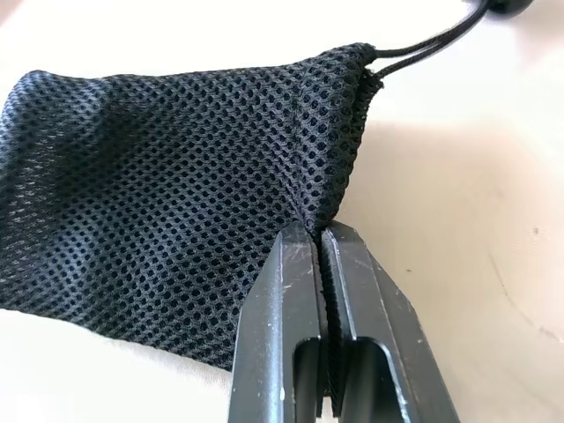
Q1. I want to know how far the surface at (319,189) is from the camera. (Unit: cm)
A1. 8.3 centimetres

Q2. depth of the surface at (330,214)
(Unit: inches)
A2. 3.3 inches

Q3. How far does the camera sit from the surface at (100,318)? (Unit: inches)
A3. 4.2 inches

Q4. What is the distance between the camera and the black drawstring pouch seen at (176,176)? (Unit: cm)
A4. 11.4 centimetres

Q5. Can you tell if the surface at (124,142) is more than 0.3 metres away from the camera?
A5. No

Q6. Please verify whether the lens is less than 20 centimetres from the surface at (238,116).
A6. Yes

